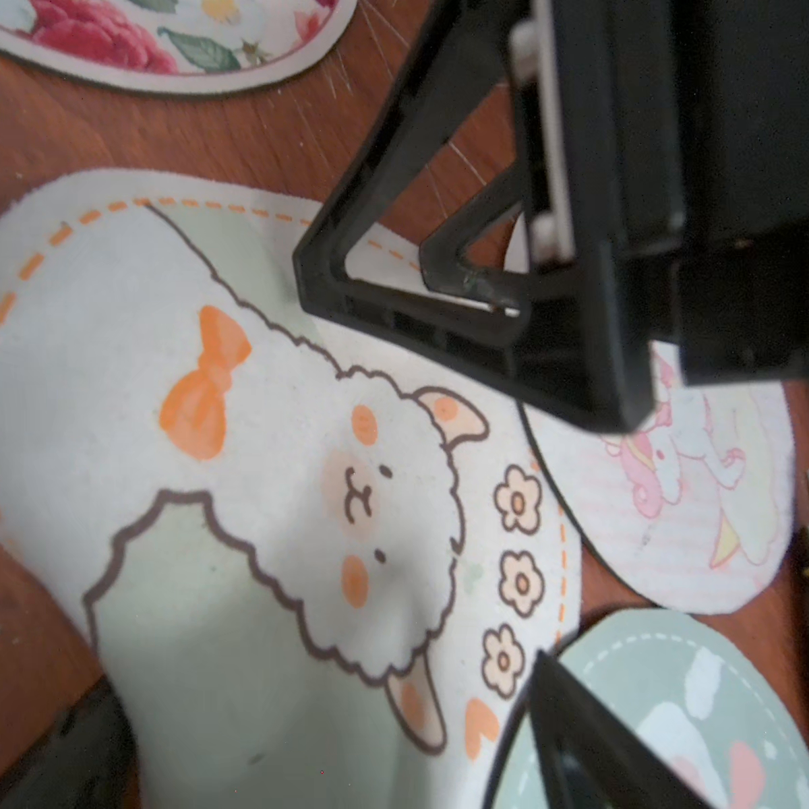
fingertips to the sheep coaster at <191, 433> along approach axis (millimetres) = 27
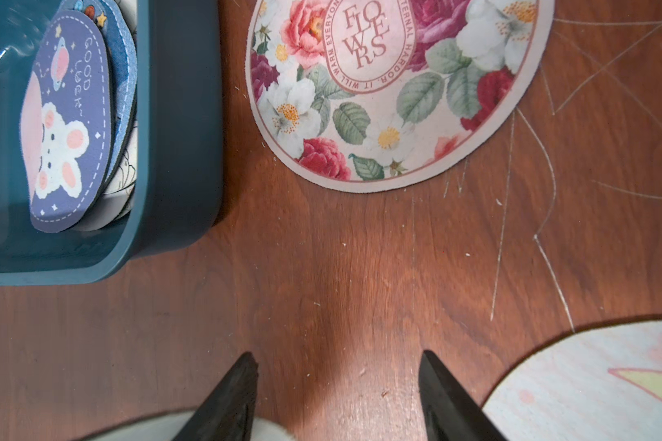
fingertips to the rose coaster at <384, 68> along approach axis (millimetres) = 114
